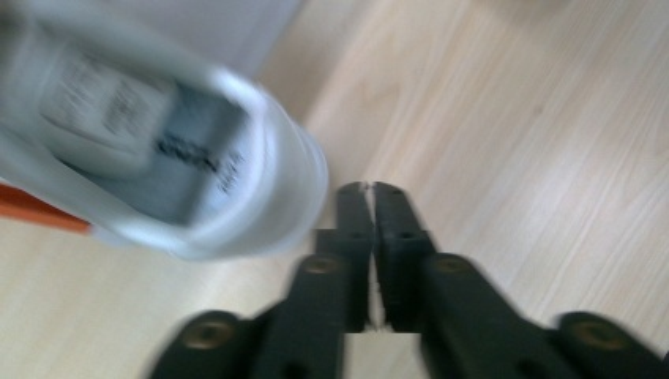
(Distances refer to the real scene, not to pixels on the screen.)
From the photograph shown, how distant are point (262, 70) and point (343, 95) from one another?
0.056 metres

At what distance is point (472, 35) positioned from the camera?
0.226 m

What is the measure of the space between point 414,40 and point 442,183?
9.7 centimetres

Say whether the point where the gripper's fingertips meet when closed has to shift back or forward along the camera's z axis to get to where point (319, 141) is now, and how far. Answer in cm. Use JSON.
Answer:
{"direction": "forward", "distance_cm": 11.3}

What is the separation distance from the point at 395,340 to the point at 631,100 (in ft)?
0.731

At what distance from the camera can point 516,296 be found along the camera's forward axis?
225 mm

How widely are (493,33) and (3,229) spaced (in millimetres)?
349

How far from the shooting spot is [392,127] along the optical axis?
0.743 feet

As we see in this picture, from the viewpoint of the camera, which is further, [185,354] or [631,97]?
[631,97]

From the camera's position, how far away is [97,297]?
0.225m

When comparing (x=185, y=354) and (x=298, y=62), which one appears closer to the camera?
(x=185, y=354)

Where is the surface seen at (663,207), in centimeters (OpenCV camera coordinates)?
(21.6, 1.2, 22.4)

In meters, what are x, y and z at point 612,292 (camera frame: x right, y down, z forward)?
(0.183, 0.068, 0.224)

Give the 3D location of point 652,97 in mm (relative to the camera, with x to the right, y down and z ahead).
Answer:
(210, -61, 225)

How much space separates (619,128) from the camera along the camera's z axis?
225 millimetres

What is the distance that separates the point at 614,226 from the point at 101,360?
35.0cm

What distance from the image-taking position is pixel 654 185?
0.224 meters

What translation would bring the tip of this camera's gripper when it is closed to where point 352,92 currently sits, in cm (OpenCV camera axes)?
(0.2, -7.2, 11.3)

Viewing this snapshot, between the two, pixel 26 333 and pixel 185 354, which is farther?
pixel 26 333

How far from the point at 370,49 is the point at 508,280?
0.584 ft

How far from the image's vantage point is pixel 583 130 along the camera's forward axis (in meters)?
0.225

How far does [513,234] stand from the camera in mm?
225

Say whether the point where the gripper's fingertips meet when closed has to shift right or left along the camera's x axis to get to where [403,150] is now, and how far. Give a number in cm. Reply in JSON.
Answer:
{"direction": "right", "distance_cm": 3.6}

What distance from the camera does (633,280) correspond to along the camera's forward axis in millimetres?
223

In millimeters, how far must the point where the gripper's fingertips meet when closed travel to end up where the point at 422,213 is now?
123
